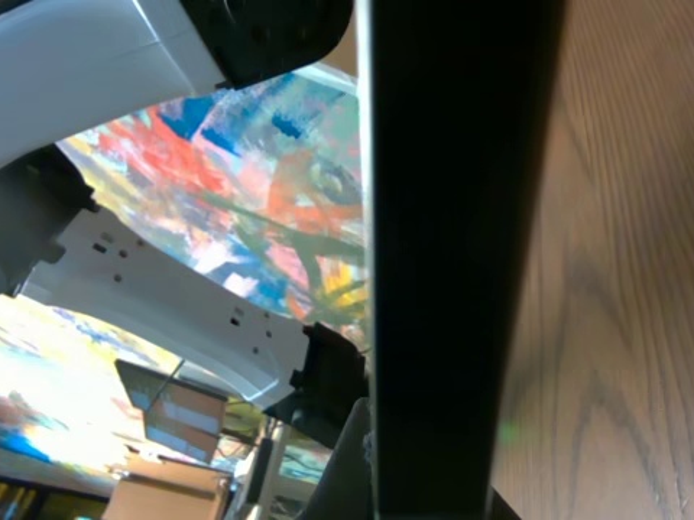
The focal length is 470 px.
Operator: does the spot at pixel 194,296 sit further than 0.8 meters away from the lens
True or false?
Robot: False.
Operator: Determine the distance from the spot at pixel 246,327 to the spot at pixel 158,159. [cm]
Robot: 80.5 centimeters.
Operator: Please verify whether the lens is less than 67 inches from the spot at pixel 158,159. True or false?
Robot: True.
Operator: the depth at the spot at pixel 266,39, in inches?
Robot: 6.9 inches.
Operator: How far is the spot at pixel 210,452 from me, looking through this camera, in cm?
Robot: 224.8 centimeters.
